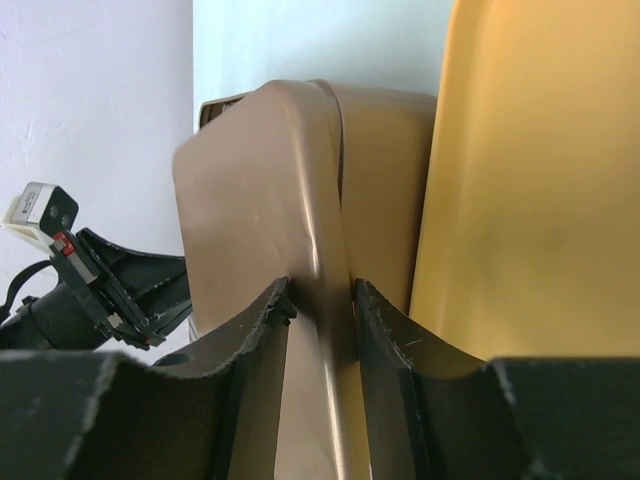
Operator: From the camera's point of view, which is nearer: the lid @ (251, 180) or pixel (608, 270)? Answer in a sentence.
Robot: Measured from the camera, the closer of the lid @ (251, 180) and pixel (608, 270) is pixel (608, 270).
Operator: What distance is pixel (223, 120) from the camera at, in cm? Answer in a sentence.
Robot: Pixel (223, 120) appears at a camera distance of 16.9 cm.
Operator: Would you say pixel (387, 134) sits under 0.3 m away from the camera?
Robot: Yep
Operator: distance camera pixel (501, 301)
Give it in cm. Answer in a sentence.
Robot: In this image, the depth of pixel (501, 301) is roughly 14.0 cm.
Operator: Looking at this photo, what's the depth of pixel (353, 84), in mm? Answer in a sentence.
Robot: Measured from the camera, pixel (353, 84) is 212 mm away.
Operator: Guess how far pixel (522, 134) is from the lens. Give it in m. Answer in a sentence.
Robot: Looking through the camera, pixel (522, 134) is about 0.127 m away.
